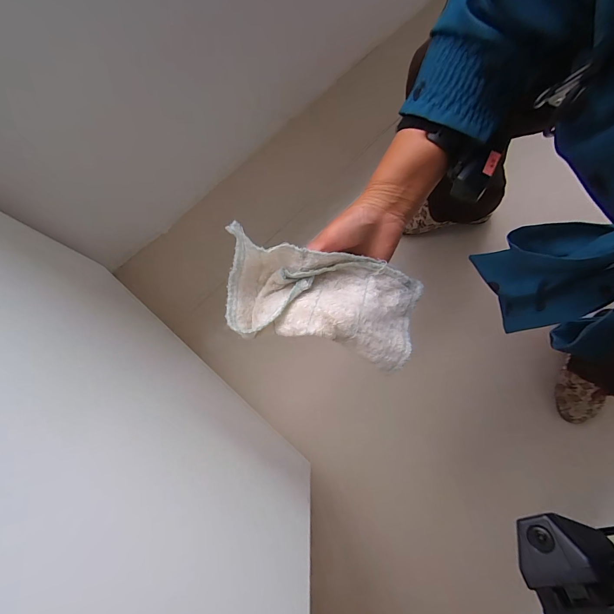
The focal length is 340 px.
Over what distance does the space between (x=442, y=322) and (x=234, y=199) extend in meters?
0.602

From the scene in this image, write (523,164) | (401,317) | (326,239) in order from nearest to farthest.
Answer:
(326,239) → (401,317) → (523,164)

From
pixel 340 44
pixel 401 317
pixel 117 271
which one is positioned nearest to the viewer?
pixel 401 317

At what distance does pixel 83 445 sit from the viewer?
0.474 m

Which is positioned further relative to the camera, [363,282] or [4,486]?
[4,486]

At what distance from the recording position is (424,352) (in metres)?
0.773

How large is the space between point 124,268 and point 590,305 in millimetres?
827

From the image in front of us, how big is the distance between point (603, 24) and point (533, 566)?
27.6cm

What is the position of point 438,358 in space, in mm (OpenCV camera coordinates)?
(297, 115, 769)

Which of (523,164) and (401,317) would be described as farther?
(523,164)

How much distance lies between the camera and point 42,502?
0.421 meters

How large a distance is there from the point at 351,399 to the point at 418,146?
1.812 feet

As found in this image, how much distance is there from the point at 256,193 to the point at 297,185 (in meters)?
0.114

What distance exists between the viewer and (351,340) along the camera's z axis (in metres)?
0.338

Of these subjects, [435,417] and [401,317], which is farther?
[435,417]

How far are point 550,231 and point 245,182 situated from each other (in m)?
0.762

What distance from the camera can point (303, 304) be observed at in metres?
0.356

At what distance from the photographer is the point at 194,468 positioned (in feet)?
1.734

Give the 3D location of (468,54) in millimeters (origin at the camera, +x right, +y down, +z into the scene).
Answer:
(146, -227, 307)

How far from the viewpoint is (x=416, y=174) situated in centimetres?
34.6

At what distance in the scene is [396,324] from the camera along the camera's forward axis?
14.72 inches

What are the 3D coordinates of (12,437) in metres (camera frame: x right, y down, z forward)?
(-0.376, 0.167, 0.436)

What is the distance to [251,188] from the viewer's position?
897 mm
